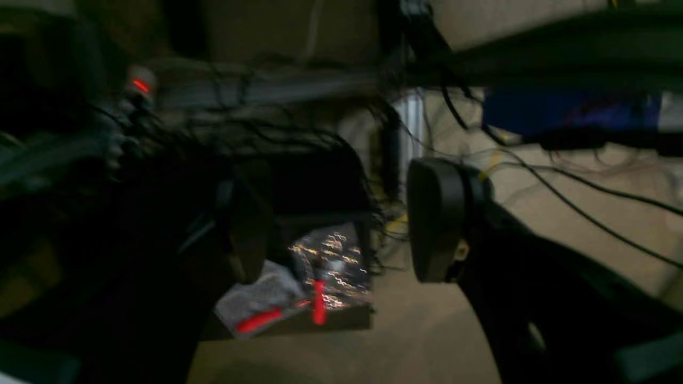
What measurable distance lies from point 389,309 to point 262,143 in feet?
2.314

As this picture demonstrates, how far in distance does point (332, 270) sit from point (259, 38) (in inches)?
26.01

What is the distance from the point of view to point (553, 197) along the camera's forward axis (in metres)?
0.950

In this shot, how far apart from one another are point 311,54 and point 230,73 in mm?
227

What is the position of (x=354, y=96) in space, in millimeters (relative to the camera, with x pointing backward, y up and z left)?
(-790, 269, -20)

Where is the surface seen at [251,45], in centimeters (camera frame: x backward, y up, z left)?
(-77.3, 40.1, 25.7)

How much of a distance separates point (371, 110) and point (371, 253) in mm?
504

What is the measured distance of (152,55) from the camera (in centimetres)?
78.1

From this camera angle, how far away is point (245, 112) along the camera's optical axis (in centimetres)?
81.6

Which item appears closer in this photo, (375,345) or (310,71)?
(310,71)

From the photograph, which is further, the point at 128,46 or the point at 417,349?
the point at 417,349

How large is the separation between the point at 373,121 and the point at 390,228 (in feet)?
1.085

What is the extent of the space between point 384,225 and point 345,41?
0.541m

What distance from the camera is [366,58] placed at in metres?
0.783

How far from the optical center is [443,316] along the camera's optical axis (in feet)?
3.418

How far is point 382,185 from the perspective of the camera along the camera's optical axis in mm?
879

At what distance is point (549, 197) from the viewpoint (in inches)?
37.40

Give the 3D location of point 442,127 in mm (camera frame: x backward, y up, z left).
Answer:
(-874, 203, -287)

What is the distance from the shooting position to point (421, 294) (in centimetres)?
101.1

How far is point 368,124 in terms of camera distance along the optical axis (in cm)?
83.3
